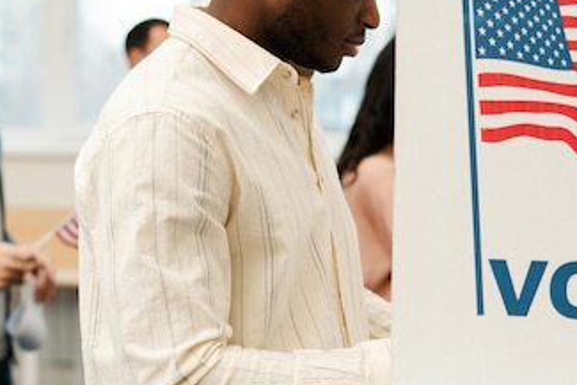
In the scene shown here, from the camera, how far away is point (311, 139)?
1.70m

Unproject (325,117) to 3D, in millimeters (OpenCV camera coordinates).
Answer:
(163, -326, 6480)

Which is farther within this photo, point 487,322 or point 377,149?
point 377,149

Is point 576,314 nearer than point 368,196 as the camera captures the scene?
Yes

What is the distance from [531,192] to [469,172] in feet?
0.20

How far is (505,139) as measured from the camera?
54.5 inches

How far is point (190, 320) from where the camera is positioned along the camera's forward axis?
142 centimetres

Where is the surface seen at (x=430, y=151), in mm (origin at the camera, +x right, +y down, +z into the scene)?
(134, -39, 1394)

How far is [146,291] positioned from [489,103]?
0.37m

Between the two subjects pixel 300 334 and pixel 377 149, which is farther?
pixel 377 149

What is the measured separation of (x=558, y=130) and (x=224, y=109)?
1.13 ft

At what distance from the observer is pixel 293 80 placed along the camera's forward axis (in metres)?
1.61

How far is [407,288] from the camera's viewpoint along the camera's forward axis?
140 cm

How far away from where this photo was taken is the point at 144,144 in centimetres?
144

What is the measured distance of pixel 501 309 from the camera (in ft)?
4.55

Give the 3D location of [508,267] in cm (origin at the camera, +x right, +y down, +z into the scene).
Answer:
(21, 7, 138)

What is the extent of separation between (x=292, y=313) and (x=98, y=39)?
17.1 ft

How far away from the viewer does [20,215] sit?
6463 mm

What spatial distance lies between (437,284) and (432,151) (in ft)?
0.41

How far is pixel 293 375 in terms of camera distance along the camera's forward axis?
1448 mm

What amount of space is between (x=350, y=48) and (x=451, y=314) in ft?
1.09
